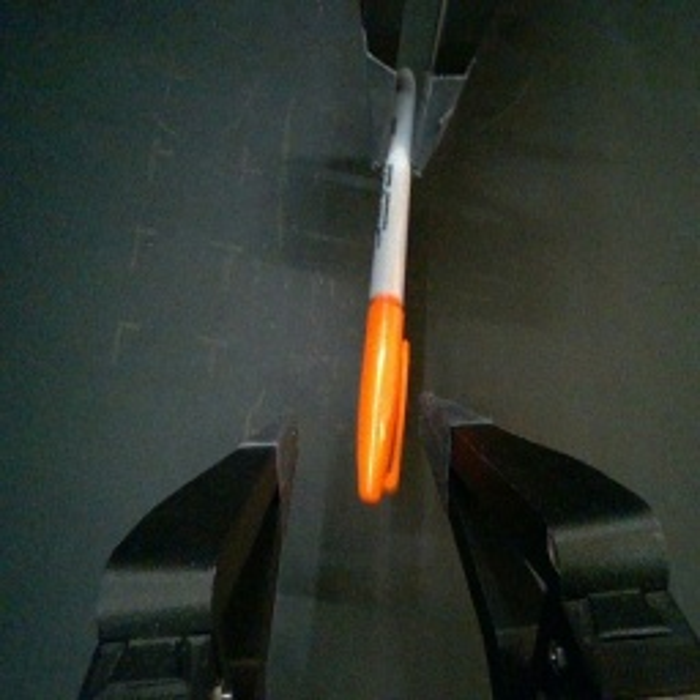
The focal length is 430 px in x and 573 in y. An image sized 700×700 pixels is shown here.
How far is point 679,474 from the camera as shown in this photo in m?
0.172

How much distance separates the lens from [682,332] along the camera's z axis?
184 mm

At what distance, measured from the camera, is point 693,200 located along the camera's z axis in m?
0.197

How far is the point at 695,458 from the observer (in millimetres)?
174

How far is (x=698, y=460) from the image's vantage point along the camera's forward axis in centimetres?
17.4

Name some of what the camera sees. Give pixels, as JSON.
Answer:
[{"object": "orange cap", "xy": [381, 406]}]
